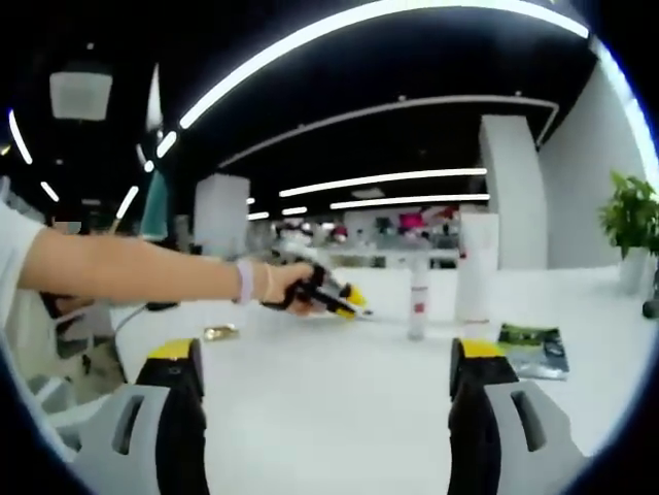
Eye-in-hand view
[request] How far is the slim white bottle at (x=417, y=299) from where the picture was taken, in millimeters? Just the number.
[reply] 295
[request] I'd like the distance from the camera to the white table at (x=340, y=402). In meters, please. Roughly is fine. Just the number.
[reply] 0.17
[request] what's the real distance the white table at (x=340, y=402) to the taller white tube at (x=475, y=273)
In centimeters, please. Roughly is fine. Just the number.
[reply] 24
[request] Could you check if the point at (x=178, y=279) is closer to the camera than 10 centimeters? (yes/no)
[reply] No.
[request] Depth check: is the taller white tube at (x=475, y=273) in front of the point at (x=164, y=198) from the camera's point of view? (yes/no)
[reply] Yes.
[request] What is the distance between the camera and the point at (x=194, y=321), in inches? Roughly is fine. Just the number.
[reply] 14
